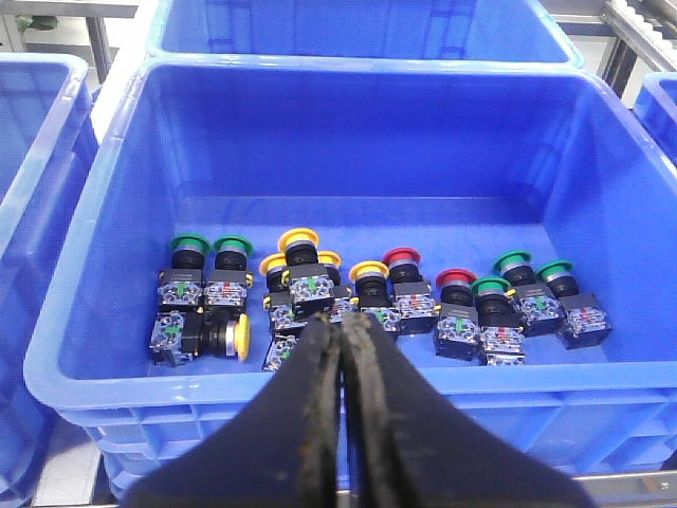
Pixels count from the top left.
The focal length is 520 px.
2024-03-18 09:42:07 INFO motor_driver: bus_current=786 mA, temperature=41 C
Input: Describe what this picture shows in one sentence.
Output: A blue plastic bin holds a group of small black and grey parts with green, yellow and red rings, with other blue bins around it and a dark, blurry gripper in the foreground.
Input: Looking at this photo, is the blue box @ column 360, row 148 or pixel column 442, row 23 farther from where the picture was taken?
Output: pixel column 442, row 23
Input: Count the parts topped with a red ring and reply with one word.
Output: Two
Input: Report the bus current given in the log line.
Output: 786 mA
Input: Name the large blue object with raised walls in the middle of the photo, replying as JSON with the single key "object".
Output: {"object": "plastic bin"}
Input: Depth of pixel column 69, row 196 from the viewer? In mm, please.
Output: 384
